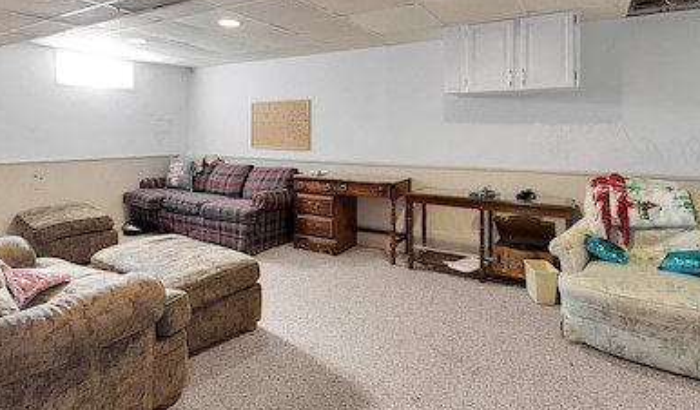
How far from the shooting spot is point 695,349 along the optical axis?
2.26 metres

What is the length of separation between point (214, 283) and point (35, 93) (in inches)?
155

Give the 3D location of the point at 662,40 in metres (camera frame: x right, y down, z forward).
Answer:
(2.44, -1.30, 3.35)

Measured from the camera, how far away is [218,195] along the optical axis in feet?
17.4

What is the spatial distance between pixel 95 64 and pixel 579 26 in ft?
17.5

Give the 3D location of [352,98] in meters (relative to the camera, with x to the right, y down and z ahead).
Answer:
(0.02, -1.22, 4.80)

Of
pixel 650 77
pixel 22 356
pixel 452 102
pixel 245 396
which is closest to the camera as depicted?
pixel 22 356

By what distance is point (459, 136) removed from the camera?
4.26m

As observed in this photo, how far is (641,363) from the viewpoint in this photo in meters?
2.45

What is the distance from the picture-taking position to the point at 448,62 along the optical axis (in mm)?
3856

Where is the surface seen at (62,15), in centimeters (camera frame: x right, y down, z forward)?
(-220, -146, 313)

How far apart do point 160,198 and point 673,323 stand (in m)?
5.07

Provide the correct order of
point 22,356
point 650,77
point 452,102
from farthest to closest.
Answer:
point 452,102
point 650,77
point 22,356

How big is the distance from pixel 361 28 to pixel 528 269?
2459mm

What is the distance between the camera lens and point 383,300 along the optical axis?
3329 mm

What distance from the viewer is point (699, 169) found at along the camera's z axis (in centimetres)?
335

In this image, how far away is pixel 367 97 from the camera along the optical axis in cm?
471

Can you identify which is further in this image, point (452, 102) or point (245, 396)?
point (452, 102)

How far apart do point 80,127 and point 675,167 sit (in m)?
6.15

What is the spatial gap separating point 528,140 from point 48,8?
13.1 ft

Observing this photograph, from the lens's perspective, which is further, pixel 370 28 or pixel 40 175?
pixel 40 175

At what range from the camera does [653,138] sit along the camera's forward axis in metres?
3.46

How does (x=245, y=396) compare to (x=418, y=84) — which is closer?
(x=245, y=396)
